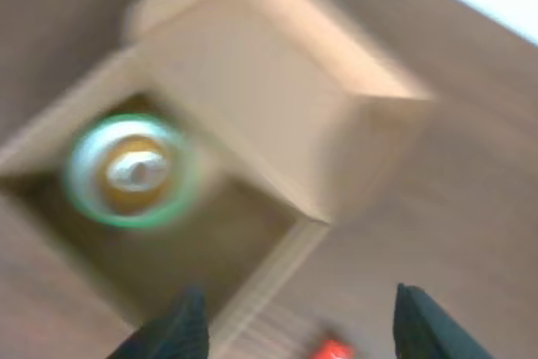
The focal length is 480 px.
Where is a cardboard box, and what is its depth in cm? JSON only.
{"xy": [246, 62], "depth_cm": 37.6}
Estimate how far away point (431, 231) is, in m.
0.461
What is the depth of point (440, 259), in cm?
45.5
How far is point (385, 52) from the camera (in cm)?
49.8
